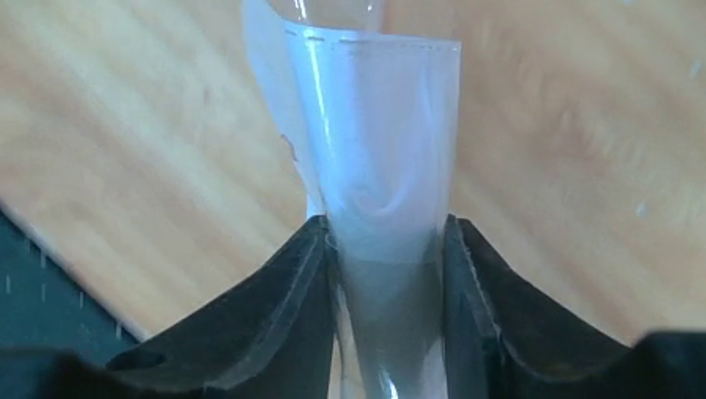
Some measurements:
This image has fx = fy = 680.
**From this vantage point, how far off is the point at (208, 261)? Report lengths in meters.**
0.248

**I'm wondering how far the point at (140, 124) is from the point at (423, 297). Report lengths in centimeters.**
14.4

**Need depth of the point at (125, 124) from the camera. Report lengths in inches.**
9.6

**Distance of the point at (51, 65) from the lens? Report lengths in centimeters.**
24.2

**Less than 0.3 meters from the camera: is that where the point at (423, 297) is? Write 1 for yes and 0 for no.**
1

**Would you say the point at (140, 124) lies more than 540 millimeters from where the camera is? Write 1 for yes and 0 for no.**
0

